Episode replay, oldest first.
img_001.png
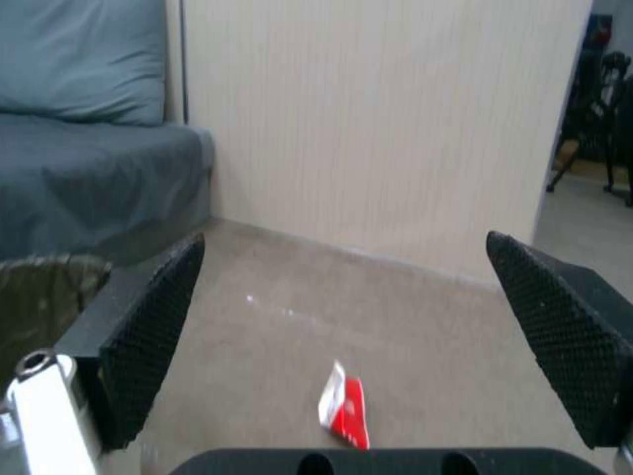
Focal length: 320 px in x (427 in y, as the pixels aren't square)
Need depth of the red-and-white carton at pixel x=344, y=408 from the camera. Around 63.2 cm
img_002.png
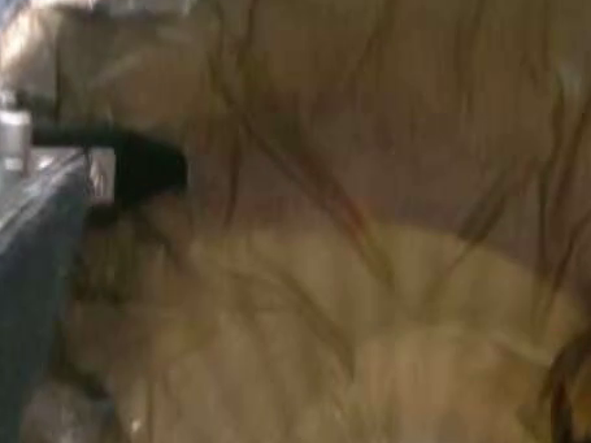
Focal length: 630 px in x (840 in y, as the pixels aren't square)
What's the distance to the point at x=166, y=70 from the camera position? Around 16.2 cm
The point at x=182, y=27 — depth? Around 15.5 cm
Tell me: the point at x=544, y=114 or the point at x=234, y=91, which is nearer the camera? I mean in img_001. The point at x=544, y=114
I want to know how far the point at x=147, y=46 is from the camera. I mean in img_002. Around 15.4 cm
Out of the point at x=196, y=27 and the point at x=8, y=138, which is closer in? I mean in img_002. The point at x=8, y=138
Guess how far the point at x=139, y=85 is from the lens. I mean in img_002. Around 16.2 cm
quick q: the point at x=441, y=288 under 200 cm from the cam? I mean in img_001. Yes
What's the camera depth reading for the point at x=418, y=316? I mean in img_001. Around 100.2 cm
